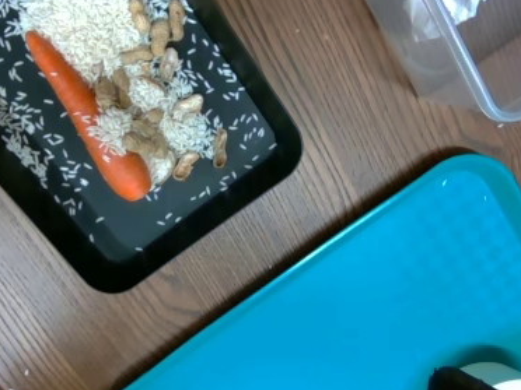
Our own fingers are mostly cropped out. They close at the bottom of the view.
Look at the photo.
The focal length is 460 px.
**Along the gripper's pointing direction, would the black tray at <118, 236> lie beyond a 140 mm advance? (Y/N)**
Y

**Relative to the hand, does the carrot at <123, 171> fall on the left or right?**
left

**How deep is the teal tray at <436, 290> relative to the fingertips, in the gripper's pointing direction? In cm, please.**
26.2 cm

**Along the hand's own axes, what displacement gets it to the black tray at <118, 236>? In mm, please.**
left 74 mm, down 97 mm, forward 250 mm

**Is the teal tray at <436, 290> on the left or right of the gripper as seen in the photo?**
right

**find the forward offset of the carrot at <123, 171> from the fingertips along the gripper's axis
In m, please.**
0.236 m

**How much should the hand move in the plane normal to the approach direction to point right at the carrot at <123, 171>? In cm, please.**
left 6.2 cm, down 3.7 cm

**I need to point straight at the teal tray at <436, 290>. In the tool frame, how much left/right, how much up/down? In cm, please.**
right 19.8 cm, down 15.6 cm

